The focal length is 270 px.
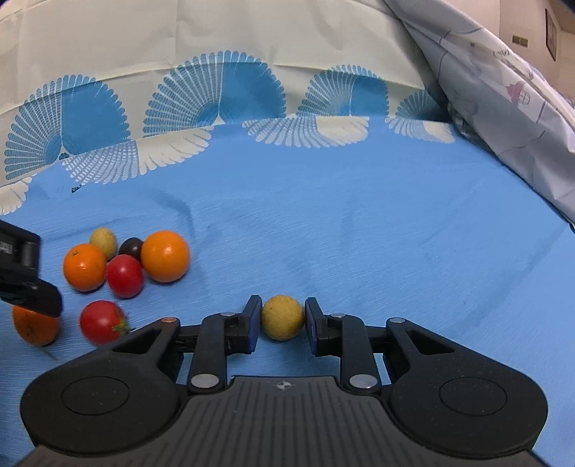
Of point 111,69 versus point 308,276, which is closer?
point 308,276

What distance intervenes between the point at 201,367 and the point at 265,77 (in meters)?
0.500

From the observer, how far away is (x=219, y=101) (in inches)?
16.87

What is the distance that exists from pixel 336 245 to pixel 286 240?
4.1 cm

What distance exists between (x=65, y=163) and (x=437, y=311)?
504mm

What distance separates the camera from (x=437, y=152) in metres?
0.438

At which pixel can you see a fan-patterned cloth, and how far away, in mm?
[215, 54], 384 mm

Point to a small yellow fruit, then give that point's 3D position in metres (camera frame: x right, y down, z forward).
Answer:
[282, 317], at (-0.001, 0.038, 0.129)

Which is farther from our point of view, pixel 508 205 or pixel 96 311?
pixel 508 205

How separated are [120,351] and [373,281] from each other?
169 mm

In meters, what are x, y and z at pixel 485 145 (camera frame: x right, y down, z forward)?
(0.518, -0.244, 0.519)

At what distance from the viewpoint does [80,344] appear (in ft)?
0.429

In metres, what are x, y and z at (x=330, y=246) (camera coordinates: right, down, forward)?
(0.037, 0.005, 0.218)

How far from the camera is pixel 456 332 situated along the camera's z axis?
14.9 cm

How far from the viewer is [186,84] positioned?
1.280ft

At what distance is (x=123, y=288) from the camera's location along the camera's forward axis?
16.0 centimetres

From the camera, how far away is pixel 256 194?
0.904ft

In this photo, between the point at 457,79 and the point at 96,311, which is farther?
the point at 457,79

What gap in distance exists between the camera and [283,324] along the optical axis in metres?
0.129
